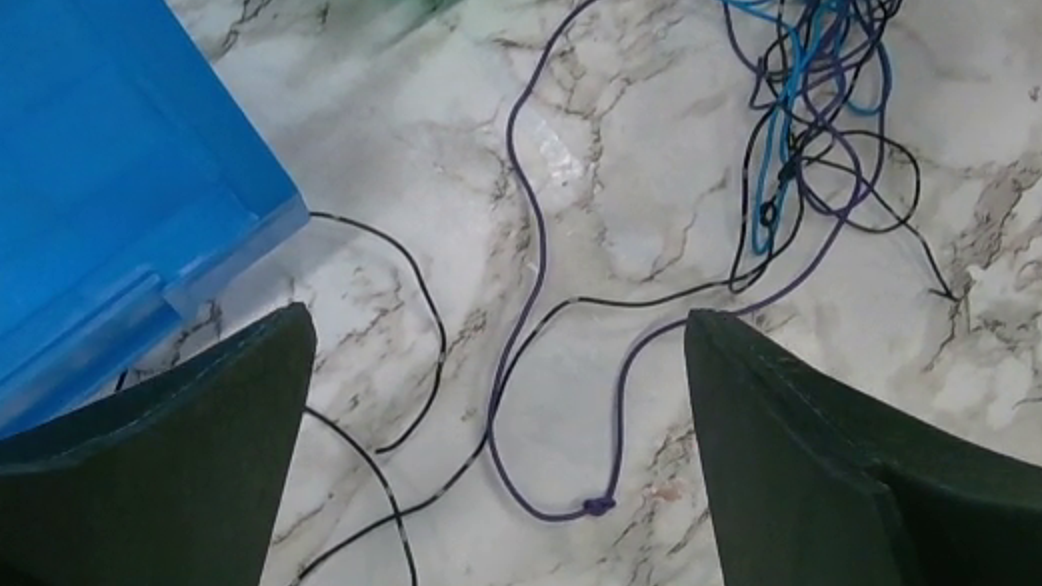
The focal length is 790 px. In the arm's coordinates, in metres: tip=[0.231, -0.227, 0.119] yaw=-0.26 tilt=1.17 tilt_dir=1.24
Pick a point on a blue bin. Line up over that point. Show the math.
Blue bin: at (85, 185)
Spot straight below the gripper: (460, 384)
Error right in the picture ≈ -0.118 m
Error up in the picture ≈ 0.057 m
Picture right, in the arm's axes = (cos(yaw), sin(yaw)) = (cos(-0.26), sin(-0.26)) = (0.966, -0.257)
Picture up, in the arm's axes = (-sin(yaw), cos(yaw)) = (0.257, 0.966)
Move = error right × picture right + error up × picture up = -0.118 × (0.966, -0.257) + 0.057 × (0.257, 0.966) = (-0.099, 0.085) m
Target = tip + move = (0.231, -0.227) + (-0.099, 0.085) = (0.132, -0.142) m
Distance to move = √((-0.099)² + 0.085²) = 0.130 m
Lined up before moving (within 0.02 m)? 0.130 ≥ 0.02, so no
